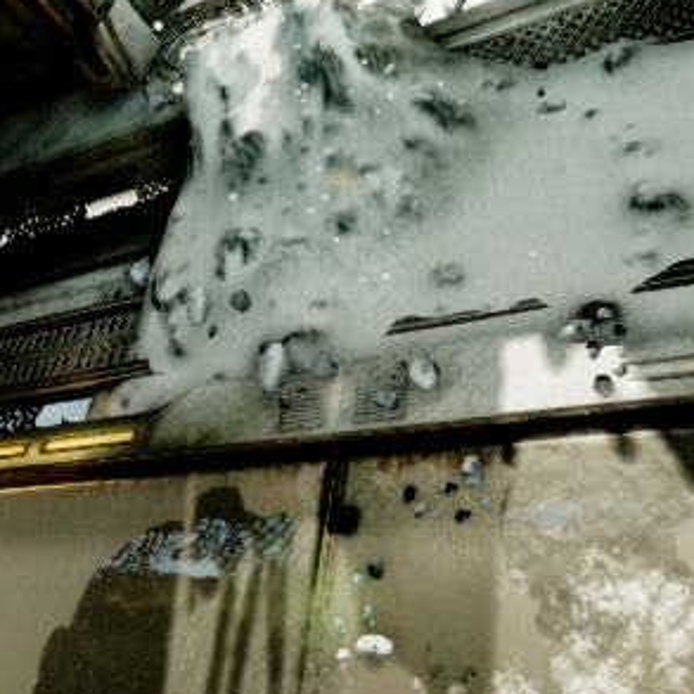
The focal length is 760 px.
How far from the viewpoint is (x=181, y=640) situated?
9.75 feet

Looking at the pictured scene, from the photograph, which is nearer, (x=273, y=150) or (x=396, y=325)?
(x=396, y=325)

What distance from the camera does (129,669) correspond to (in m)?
3.02

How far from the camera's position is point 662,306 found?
267 centimetres

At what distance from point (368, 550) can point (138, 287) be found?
2.26m

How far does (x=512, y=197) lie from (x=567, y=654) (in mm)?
1772

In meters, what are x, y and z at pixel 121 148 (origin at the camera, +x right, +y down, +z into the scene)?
(-1.37, -1.22, 4.47)

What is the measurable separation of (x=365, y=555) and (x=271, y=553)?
0.41 meters

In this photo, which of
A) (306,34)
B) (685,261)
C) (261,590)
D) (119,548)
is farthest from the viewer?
(306,34)

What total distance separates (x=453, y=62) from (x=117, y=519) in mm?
2606

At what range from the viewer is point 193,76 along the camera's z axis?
13.4 ft

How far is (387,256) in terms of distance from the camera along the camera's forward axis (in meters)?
3.37

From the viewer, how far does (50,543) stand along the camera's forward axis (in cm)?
359

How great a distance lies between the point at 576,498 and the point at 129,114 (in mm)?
3491

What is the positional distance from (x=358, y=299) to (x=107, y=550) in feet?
5.07

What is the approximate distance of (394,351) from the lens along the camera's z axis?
3.15 metres

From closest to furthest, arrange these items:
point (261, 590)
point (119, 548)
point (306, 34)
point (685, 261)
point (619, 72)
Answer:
point (685, 261) < point (261, 590) < point (619, 72) < point (119, 548) < point (306, 34)

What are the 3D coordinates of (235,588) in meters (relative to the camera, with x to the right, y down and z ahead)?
(-0.42, 0.90, 2.97)

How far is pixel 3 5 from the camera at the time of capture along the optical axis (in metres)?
4.84

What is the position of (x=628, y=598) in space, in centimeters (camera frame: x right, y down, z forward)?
(81, 71, 229)

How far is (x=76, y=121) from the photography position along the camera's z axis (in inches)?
192

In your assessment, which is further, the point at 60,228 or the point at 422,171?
the point at 60,228

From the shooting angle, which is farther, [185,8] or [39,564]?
[185,8]
